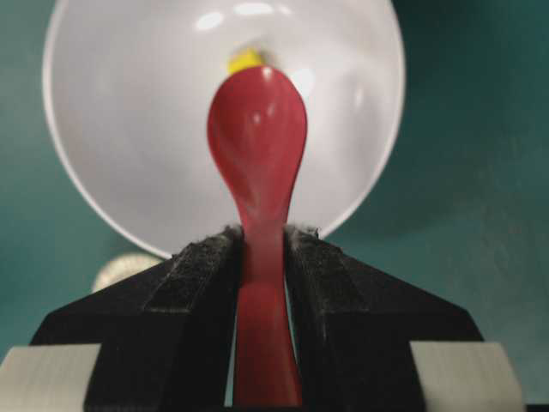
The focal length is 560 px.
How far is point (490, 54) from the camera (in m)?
0.250
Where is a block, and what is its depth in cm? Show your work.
Location: (244, 59)
Edge pixels: (228, 64), (262, 55)
Size in pixels = √((262 − 228)² + (64 − 55)²) = 35 px
Actual size ≈ 1.7 cm
Distance from the camera = focal length × actual size ÷ size in pixels = 560 × 1.7 ÷ 35 = 27.2 cm
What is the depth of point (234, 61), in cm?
25.8
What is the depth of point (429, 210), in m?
0.278
